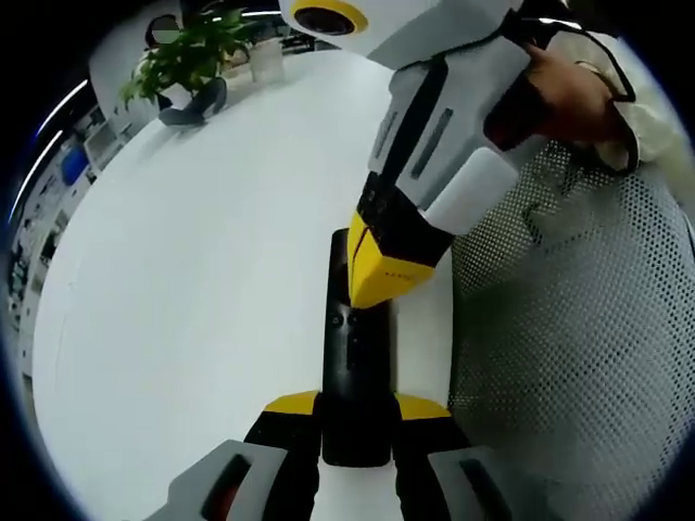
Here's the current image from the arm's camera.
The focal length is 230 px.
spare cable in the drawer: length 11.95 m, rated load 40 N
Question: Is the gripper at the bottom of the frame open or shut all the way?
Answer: Partly open, around the black object

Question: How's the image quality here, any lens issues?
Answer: It's a wide fisheye view with dark corners and a slightly soft picture.

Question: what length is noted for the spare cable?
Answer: The spare cable is noted as 11.95 m long.

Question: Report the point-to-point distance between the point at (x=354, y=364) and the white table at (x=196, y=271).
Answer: approx 15.4 cm

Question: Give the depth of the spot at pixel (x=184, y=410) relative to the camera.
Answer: 11.0 cm, roughly.

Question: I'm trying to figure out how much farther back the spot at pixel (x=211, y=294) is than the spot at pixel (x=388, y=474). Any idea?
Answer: Around 5.2 cm deeper.

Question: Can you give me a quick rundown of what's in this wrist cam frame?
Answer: A gripper with yellow-tipped fingers is at a long black object on a white table, and a second yellow-tipped gripper, with a hand at it, reaches in from the upper right. There's a grey mesh surface on the right and a leafy green plant at the top left. The background on the left looks like a cluttered indoor workspace.

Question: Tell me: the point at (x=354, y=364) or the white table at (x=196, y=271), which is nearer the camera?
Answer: Should be the point at (x=354, y=364).

